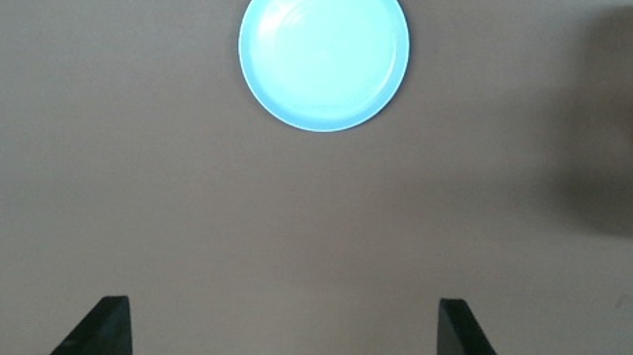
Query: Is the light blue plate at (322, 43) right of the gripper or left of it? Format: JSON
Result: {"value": "right"}
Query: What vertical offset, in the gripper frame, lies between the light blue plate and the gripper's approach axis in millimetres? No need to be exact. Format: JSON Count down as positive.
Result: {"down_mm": -122}
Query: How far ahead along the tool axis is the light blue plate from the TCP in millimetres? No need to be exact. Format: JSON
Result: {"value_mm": 427}
